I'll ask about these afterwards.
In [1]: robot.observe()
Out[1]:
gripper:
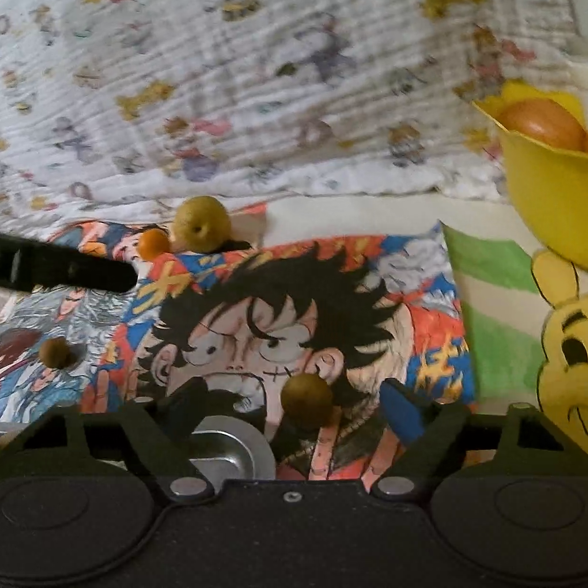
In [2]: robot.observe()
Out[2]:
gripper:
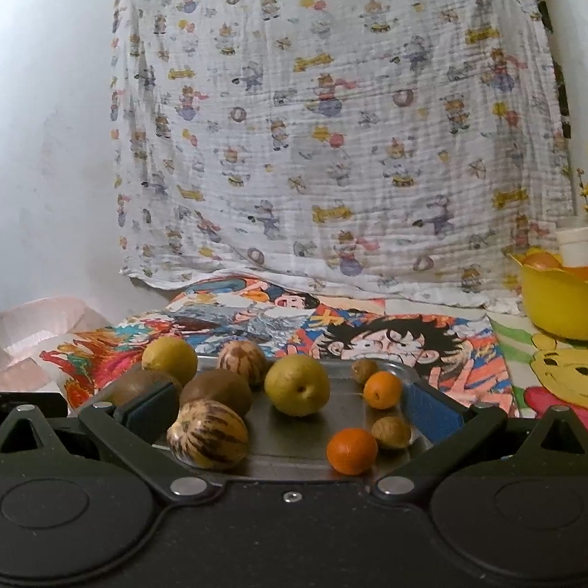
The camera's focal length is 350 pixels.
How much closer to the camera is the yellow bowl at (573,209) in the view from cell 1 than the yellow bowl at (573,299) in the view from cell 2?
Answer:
7.0 inches
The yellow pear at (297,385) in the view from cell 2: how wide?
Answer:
about 2.1 inches
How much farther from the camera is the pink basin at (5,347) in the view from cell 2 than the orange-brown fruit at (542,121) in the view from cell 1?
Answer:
30.8 inches
